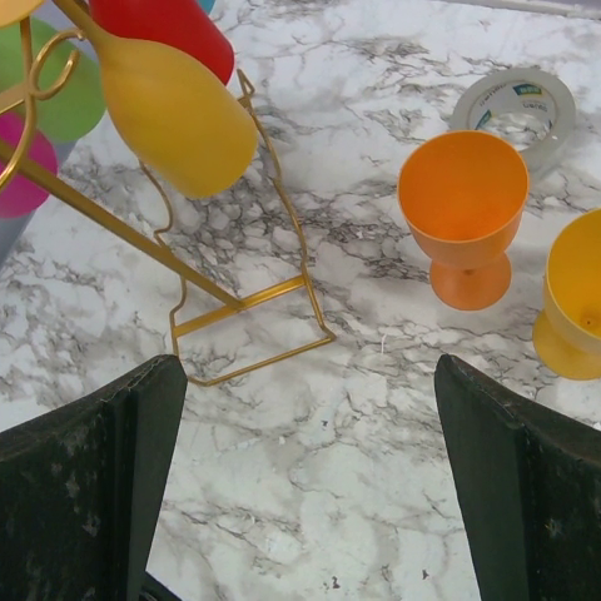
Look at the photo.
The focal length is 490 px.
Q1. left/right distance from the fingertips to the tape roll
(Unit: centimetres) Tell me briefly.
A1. 20.9 centimeters to the right or so.

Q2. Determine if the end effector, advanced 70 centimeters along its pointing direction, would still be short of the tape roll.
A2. No.

